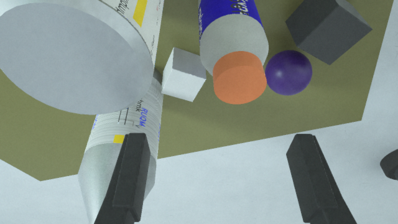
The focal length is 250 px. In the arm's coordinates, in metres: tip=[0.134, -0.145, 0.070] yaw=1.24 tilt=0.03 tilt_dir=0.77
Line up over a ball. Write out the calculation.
Ball: at (288, 72)
Where the gripper would land: (213, 75)
Gap right in the picture: about 0.071 m
Gap up in the picture: about -0.040 m
Picture right, in the arm's axes = (cos(yaw), sin(yaw)) = (cos(1.24), sin(1.24)) = (0.325, 0.946)
Picture up, in the arm's axes = (-sin(yaw), cos(yaw)) = (-0.946, 0.325)
Move = gap right * picture right + gap up * picture up = 0.071 * (0.325, 0.946) + (-0.040) * (-0.946, 0.325) = (0.061, 0.054) m
Goal = tip + move = (0.134, -0.145) + (0.061, 0.054) = (0.195, -0.091) m
Length of the move = sqrt(0.061^2 + 0.054^2) = 0.081 m
Lined up before moving (within 0.02 m)? 0.081 >= 0.02, so no
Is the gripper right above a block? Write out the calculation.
Block: at (183, 74)
Where the gripper would land: (213, 75)
Gap right in the picture: about -0.022 m
Gap up in the picture: about -0.044 m
Picture right, in the arm's axes = (cos(yaw), sin(yaw)) = (cos(1.24), sin(1.24)) = (0.325, 0.946)
Picture up, in the arm's axes = (-sin(yaw), cos(yaw)) = (-0.946, 0.325)
Move = gap right * picture right + gap up * picture up = -0.022 * (0.325, 0.946) + (-0.044) * (-0.946, 0.325) = (0.034, -0.035) m
Goal = tip + move = (0.134, -0.145) + (0.034, -0.035) = (0.168, -0.180) m
Length of the move = sqrt(0.034^2 + (-0.035)^2) = 0.049 m
Lined up (within 0.02 m)? 0.049 >= 0.02, so no
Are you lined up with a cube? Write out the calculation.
Cube: at (326, 28)
Where the gripper would land: (213, 75)
Gap right in the picture: about 0.086 m
Gap up in the picture: about 0.004 m
Picture right, in the arm's axes = (cos(yaw), sin(yaw)) = (cos(1.24), sin(1.24)) = (0.325, 0.946)
Picture up, in the arm's axes = (-sin(yaw), cos(yaw)) = (-0.946, 0.325)
Move = gap right * picture right + gap up * picture up = 0.086 * (0.325, 0.946) + 0.004 * (-0.946, 0.325) = (0.024, 0.083) m
Goal = tip + move = (0.134, -0.145) + (0.024, 0.083) = (0.158, -0.062) m
Length of the move = sqrt(0.024^2 + 0.083^2) = 0.086 m
Lined up (within 0.02 m)? 0.086 >= 0.02, so no
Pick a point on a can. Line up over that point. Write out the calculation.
Can: at (81, 51)
Where the gripper would land: (213, 75)
Gap right in the picture: about -0.056 m
Gap up in the picture: about 0.045 m
Picture right, in the arm's axes = (cos(yaw), sin(yaw)) = (cos(1.24), sin(1.24)) = (0.325, 0.946)
Picture up, in the arm's axes = (-sin(yaw), cos(yaw)) = (-0.946, 0.325)
Move = gap right * picture right + gap up * picture up = -0.056 * (0.325, 0.946) + 0.045 * (-0.946, 0.325) = (-0.061, -0.038) m
Goal = tip + move = (0.134, -0.145) + (-0.061, -0.038) = (0.073, -0.183) m
Length of the move = sqrt((-0.061)^2 + (-0.038)^2) = 0.072 m
Lined up before moving (within 0.02 m)? 0.072 >= 0.02, so no
